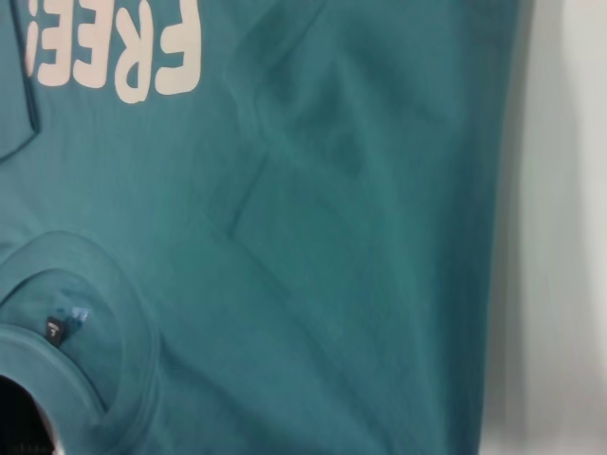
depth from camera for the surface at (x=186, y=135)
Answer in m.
0.279m
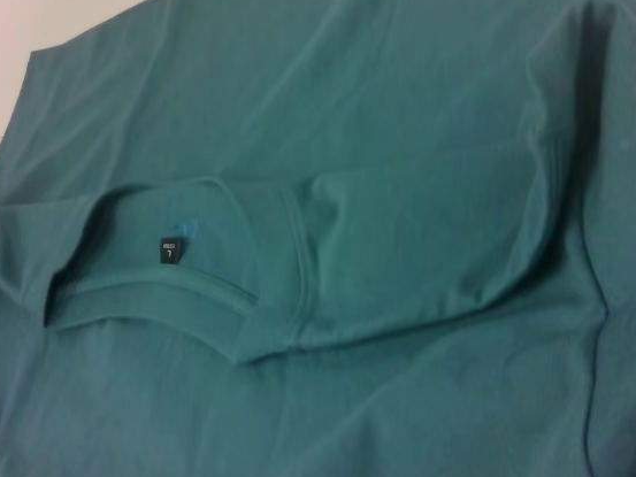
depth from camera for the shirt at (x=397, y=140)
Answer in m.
0.328m
